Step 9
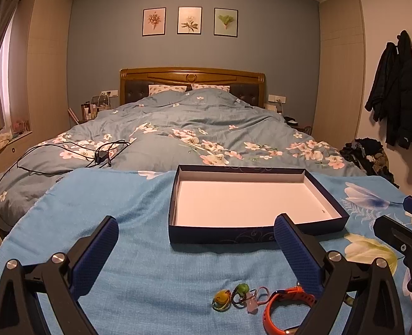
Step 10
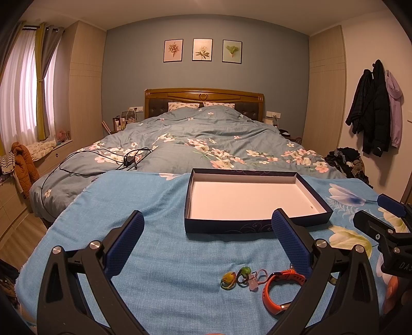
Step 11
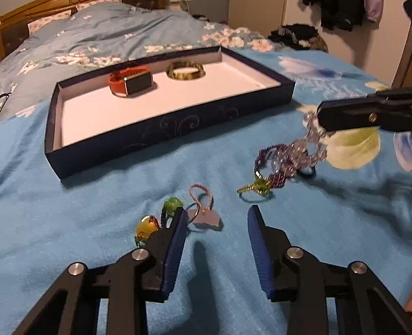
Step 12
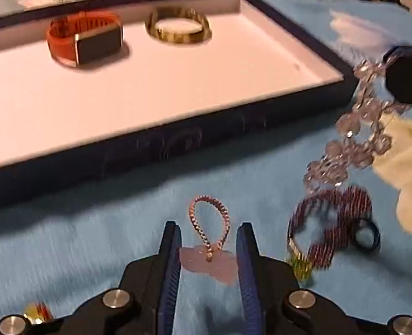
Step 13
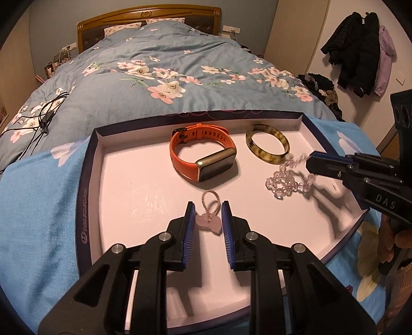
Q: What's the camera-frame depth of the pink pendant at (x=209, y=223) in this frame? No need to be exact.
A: Roughly 12 centimetres.
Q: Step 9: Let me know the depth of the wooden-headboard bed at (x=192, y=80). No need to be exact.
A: Roughly 213 centimetres.
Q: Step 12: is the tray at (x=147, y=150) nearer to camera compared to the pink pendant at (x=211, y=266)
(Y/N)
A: N.
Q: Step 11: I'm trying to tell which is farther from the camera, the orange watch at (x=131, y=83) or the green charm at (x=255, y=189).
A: The orange watch.
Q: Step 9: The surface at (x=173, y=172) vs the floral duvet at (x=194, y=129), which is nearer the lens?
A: The surface at (x=173, y=172).
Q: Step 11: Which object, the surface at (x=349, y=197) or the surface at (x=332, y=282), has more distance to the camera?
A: The surface at (x=349, y=197).
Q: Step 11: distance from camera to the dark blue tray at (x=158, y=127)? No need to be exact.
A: Roughly 19 centimetres.
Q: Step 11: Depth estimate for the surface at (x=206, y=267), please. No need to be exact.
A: Roughly 13 centimetres.
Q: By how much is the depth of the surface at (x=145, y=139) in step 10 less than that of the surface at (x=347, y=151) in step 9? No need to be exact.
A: 39 centimetres.
